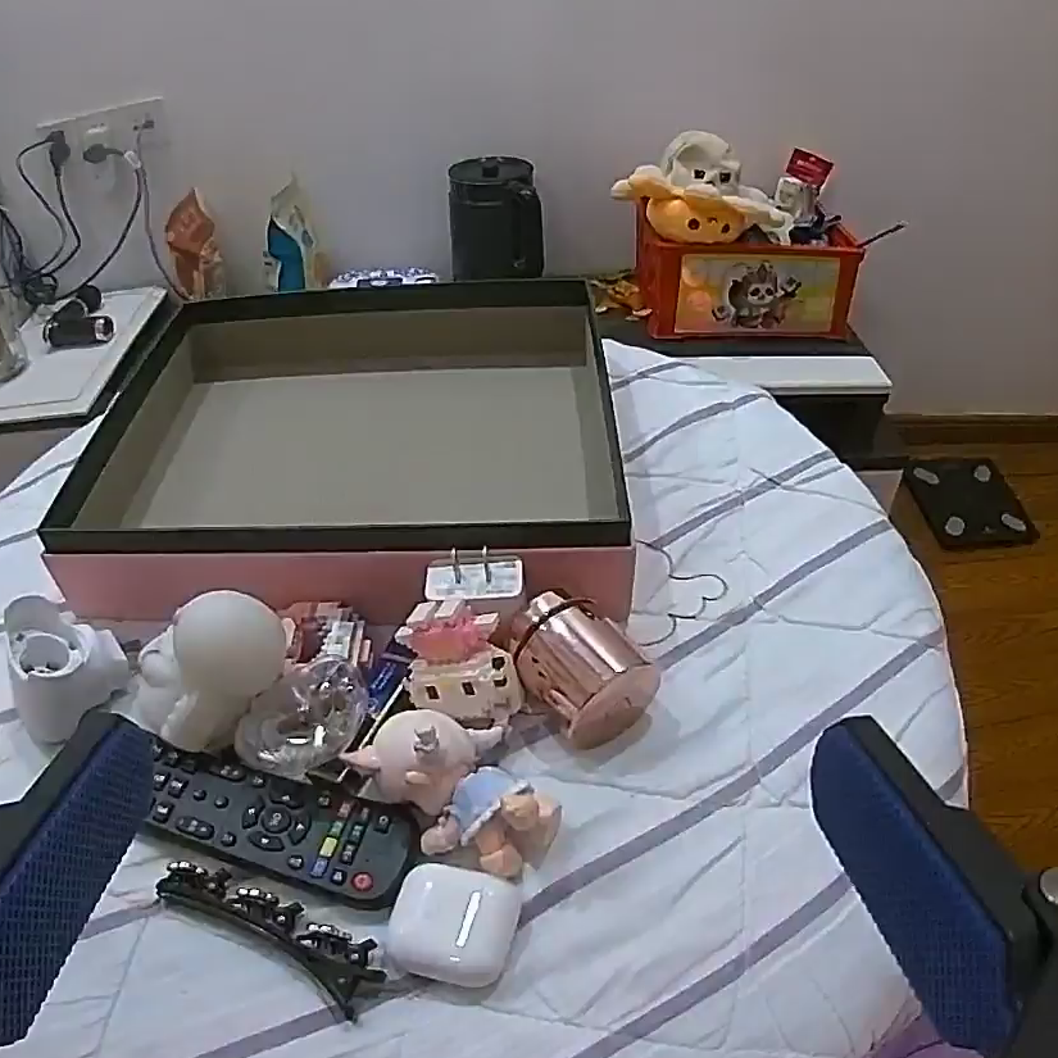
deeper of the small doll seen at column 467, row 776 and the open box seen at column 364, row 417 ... open box
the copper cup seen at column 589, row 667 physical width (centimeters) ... 5
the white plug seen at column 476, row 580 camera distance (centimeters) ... 32
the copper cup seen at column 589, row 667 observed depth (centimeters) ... 29
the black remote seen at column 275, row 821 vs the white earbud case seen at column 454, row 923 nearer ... white earbud case
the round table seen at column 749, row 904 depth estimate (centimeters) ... 25
